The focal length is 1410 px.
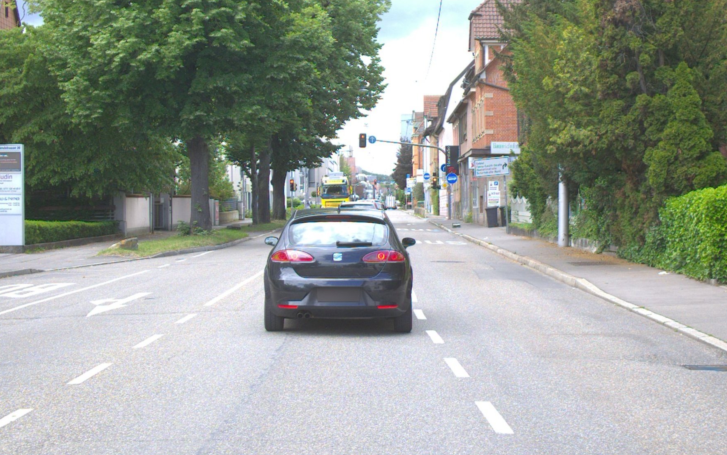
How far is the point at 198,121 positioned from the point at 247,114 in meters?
1.75

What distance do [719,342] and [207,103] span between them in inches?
1435

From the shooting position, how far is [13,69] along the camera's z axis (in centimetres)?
5398

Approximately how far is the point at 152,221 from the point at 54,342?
45159mm

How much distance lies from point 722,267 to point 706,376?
411 inches

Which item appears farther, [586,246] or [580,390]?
[586,246]

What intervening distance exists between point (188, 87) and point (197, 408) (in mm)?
43689

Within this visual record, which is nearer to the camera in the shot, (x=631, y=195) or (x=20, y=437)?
(x=20, y=437)

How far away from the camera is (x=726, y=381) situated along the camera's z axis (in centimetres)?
1256

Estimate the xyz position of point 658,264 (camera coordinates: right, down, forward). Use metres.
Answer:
(5.90, 0.72, 28.27)

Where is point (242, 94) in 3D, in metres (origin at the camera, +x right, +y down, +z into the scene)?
(-4.18, -4.58, 48.86)

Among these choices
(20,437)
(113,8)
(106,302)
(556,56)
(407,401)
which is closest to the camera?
(20,437)

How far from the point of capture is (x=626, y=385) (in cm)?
1199

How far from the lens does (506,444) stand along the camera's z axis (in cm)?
883

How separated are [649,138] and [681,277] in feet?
10.3

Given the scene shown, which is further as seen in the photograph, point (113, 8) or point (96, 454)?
point (113, 8)

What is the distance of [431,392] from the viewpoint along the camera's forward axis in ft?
37.9

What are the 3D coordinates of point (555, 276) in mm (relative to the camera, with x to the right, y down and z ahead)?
(4089, 1043, 30091)

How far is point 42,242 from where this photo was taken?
42756 mm

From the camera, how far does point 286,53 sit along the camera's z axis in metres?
52.1

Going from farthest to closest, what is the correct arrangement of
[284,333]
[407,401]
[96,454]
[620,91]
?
[620,91] > [284,333] > [407,401] > [96,454]

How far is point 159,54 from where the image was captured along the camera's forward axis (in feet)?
156

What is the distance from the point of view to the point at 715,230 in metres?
23.5
